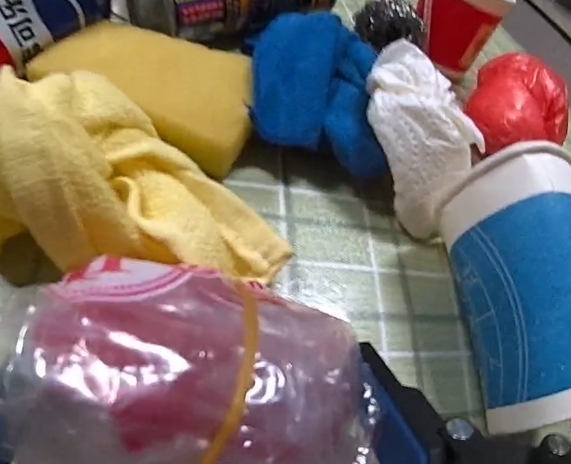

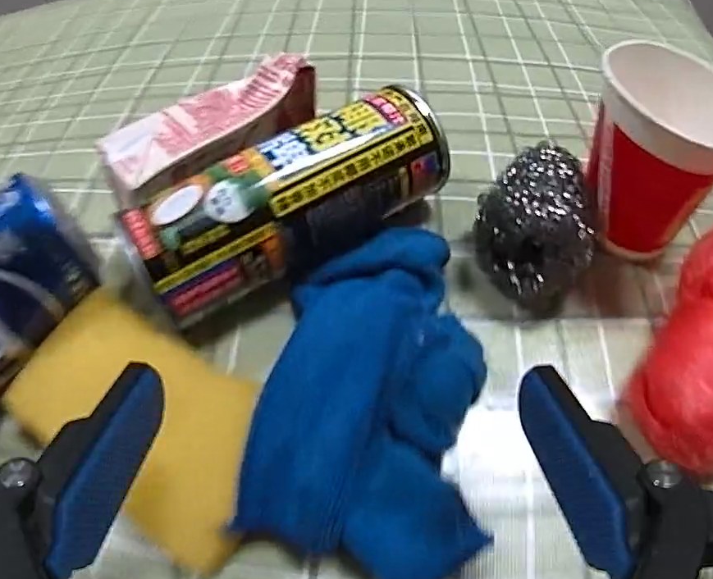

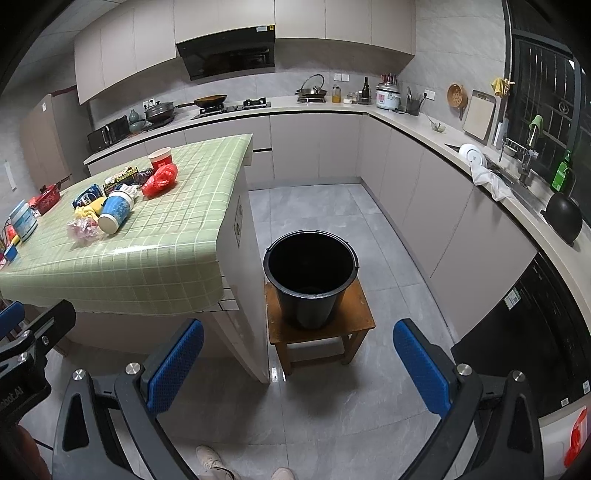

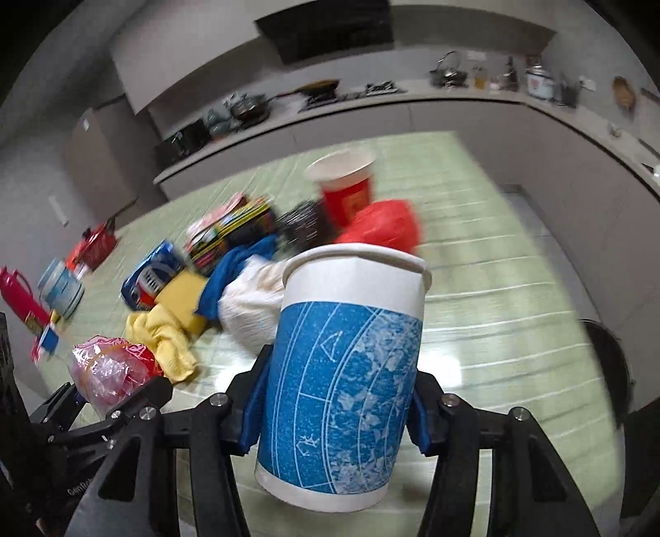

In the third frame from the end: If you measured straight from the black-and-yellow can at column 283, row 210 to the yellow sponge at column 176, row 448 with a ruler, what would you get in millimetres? 91 millimeters
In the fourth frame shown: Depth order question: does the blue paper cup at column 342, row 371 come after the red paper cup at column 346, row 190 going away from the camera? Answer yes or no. no
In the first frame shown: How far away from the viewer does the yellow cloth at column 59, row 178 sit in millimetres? 92 millimeters
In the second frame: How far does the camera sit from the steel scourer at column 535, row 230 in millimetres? 175 millimeters
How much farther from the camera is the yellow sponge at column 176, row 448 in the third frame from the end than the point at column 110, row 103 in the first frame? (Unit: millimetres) 33 millimeters
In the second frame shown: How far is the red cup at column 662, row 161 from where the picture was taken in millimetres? 154 millimeters
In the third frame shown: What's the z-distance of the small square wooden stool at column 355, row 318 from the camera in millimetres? 738 millimeters
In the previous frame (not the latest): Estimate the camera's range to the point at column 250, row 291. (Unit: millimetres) 768 millimeters
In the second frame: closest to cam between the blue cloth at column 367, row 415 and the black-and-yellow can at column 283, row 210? the blue cloth
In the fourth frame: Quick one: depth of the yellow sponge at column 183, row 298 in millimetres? 262 millimeters
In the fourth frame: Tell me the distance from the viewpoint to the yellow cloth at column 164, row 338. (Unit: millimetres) 225 millimeters
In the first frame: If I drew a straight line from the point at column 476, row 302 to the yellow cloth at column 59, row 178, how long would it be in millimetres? 135 millimeters
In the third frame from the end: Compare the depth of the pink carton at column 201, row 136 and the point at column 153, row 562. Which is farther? the pink carton at column 201, row 136
